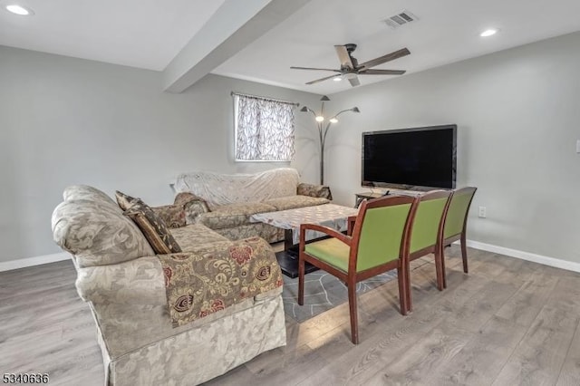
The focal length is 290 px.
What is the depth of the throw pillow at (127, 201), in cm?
210.4
